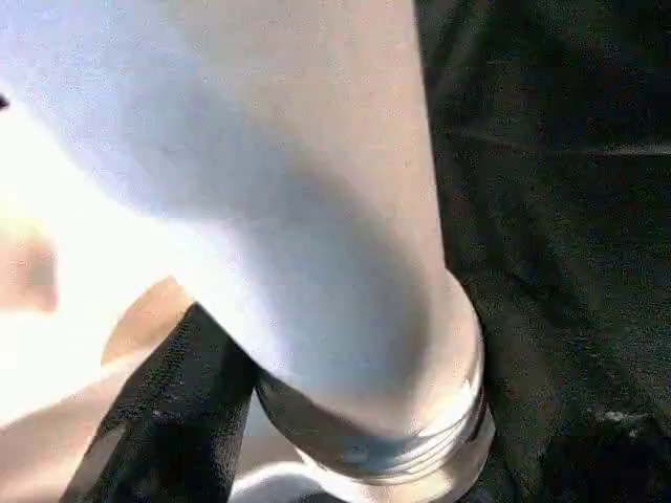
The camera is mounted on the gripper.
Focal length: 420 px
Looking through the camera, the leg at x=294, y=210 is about 50mm away.
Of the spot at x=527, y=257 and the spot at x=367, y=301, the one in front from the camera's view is the spot at x=367, y=301.
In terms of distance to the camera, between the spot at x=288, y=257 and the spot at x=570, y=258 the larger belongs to the spot at x=570, y=258.
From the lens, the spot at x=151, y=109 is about 41mm away.
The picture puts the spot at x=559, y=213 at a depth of 153mm.
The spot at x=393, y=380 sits 72mm from the camera.
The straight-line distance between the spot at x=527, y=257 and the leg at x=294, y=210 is 122mm.
